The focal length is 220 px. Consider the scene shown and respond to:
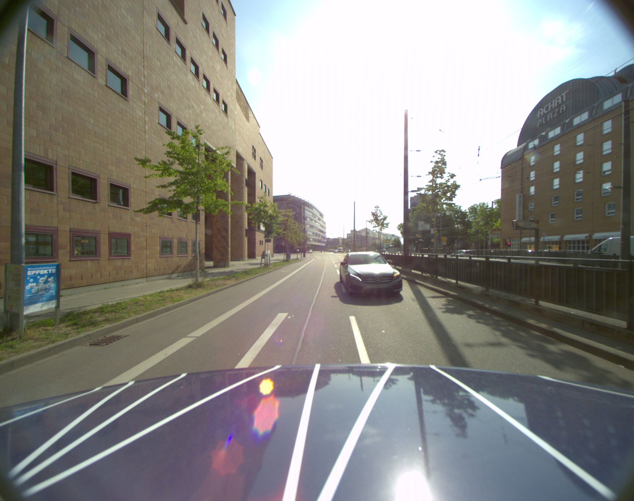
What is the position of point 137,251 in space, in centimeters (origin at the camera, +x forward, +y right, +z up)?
(955, -774, 6)

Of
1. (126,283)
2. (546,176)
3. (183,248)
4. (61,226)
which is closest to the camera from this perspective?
(61,226)

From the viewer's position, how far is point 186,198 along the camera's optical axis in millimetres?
8575

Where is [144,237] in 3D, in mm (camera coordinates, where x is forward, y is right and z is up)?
(9855, -7688, 695)

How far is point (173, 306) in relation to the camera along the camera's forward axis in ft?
22.1

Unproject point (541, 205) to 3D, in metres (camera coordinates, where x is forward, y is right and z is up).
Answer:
(39.04, 39.15, 8.28)

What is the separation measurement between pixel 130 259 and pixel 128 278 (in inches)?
29.7

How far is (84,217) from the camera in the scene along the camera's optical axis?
7.50 metres

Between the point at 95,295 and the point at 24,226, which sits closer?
the point at 24,226

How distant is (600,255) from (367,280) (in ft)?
55.3

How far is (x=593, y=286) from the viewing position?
3.51m

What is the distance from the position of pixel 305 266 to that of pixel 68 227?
54.6 feet

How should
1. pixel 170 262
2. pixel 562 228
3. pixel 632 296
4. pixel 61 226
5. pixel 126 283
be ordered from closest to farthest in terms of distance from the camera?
pixel 632 296, pixel 61 226, pixel 126 283, pixel 170 262, pixel 562 228

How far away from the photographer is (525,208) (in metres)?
42.3

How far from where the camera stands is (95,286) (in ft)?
25.8

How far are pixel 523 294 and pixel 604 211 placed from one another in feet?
141

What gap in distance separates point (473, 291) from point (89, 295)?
12.6 metres

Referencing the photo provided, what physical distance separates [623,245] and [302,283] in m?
18.0

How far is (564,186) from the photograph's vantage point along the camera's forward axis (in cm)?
3504

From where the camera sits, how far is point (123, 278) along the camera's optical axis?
8.90m

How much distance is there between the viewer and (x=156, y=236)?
10.5 meters

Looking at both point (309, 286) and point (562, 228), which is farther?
point (562, 228)

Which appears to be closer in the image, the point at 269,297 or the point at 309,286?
the point at 269,297
